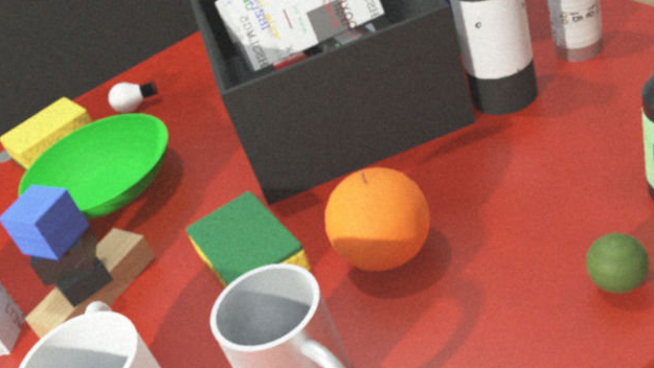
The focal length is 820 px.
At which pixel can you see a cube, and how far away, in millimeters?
[44, 222], 622 millimeters

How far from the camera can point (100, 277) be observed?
0.666 metres

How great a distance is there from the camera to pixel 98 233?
77.5cm

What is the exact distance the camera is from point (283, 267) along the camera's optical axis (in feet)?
1.768

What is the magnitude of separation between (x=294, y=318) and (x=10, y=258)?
0.350 meters

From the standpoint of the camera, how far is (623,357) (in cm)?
51.2

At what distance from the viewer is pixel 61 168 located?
2.789 ft

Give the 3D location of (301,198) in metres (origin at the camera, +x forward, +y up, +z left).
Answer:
(0.728, -0.012, 0.022)

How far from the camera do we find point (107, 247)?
2.334 feet

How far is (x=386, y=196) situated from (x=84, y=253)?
24.6cm

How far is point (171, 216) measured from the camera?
76.2 centimetres

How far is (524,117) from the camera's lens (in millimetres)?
726

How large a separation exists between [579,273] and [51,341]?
364 millimetres

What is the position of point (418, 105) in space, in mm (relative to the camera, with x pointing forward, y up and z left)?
(714, 68, -79)

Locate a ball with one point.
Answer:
[617,262]
